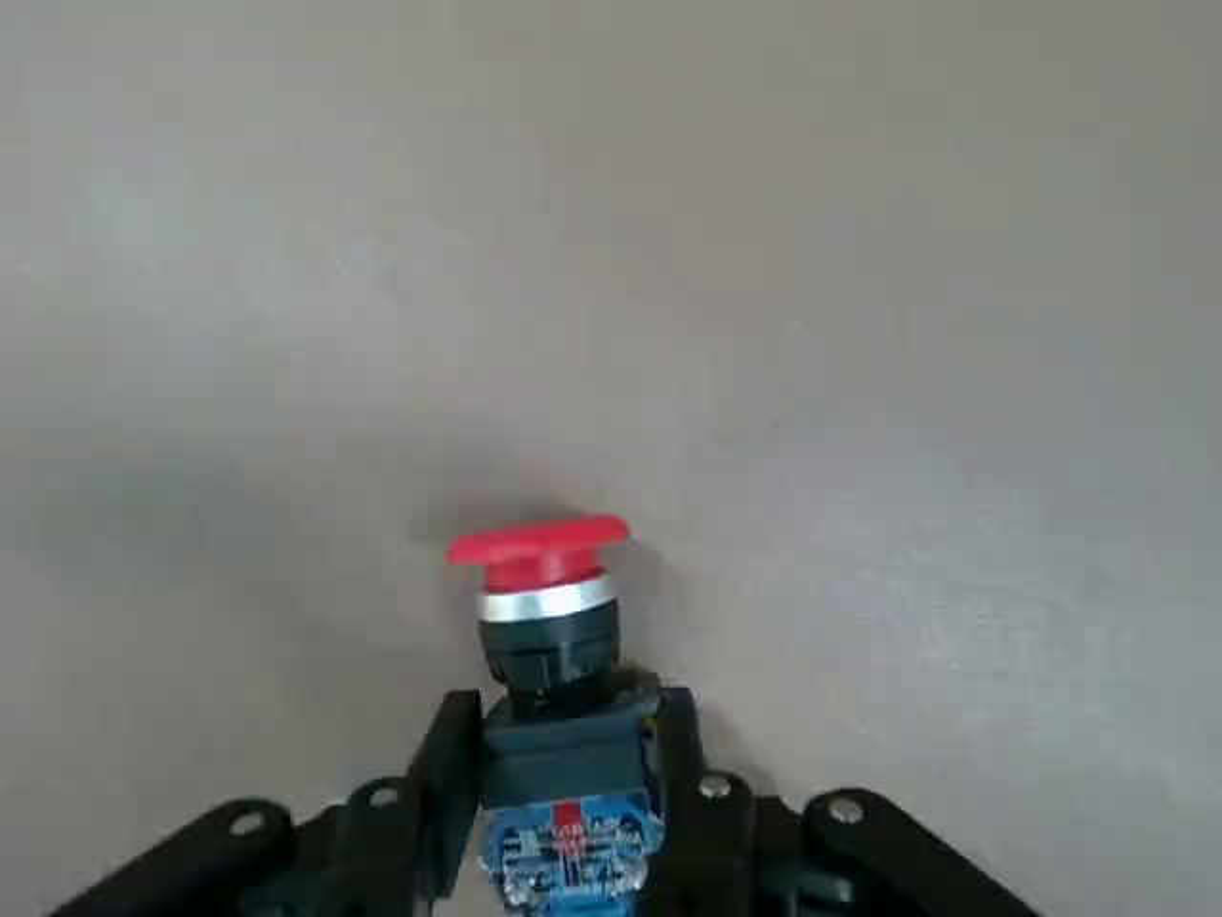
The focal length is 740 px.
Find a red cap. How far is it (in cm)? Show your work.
Position in the image: (524, 558)
Edges: (535, 523), (544, 587)
Size in pixels = √((544 − 535)² + (587 − 523)²) = 65 px
True size ≈ 1.3 cm
Distance from the camera = focal length × true size / size in pixels = 740 × 1.3 / 65 = 14.8 cm
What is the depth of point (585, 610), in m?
0.147
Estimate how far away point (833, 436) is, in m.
0.174
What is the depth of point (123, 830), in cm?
16.4
